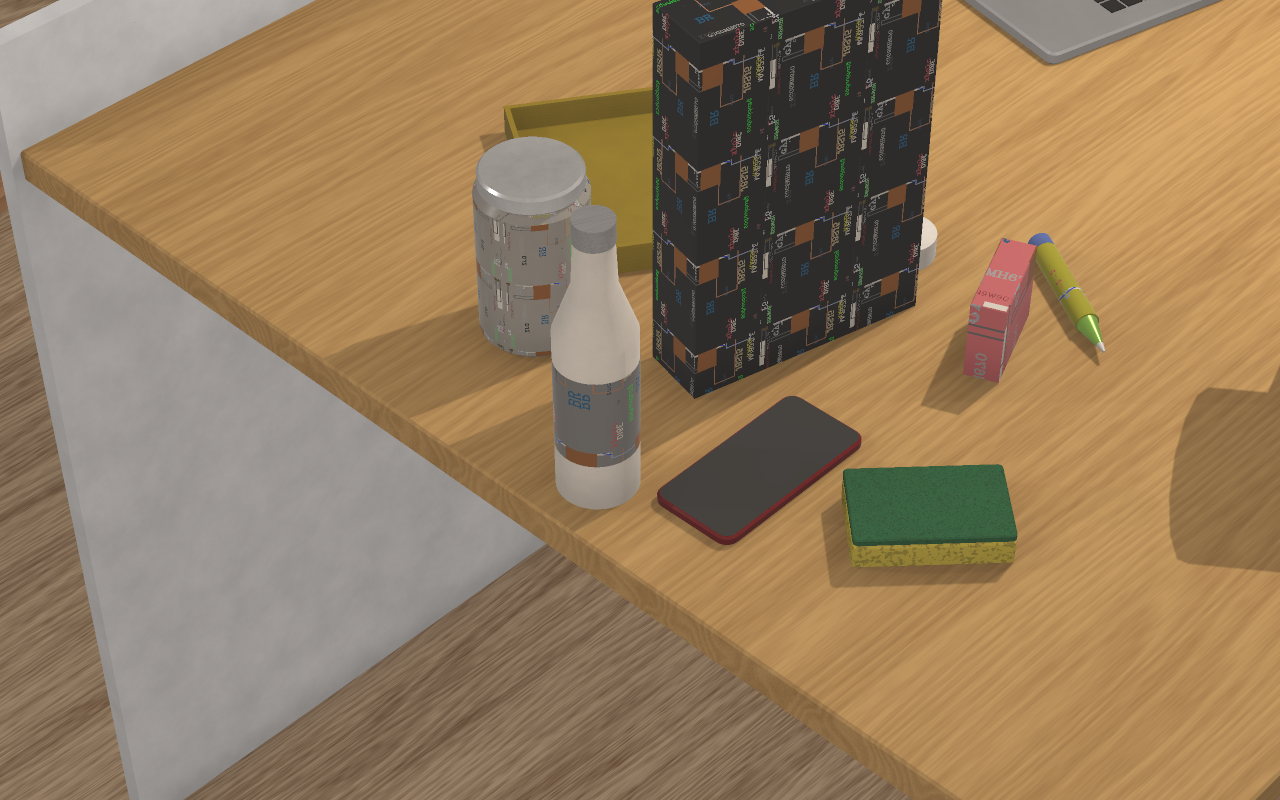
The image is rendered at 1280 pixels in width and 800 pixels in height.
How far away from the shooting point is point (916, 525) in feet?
5.72

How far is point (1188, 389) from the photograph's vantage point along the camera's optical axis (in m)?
1.89

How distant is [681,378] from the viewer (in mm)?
1888

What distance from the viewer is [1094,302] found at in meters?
1.97

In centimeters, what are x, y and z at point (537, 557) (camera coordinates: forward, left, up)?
(296.9, 11.8, -18.1)

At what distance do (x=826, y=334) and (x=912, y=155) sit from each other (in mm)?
154

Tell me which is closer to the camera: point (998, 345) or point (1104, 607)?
point (1104, 607)

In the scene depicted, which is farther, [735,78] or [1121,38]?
[1121,38]

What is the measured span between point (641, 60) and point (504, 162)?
0.39 metres

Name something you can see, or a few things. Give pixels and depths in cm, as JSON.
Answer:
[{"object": "marker", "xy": [1067, 289], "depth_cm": 194.8}, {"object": "box", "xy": [784, 176], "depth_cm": 179.6}]

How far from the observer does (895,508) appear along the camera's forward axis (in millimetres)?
1756

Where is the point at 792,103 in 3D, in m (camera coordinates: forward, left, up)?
(1.758, -0.104, 0.202)

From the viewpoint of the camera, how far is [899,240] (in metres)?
1.91

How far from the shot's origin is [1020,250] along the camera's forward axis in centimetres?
190.4

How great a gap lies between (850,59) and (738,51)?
0.333 feet

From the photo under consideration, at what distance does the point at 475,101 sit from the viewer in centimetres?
216.7

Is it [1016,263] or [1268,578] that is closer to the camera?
[1268,578]

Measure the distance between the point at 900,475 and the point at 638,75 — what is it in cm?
55.9
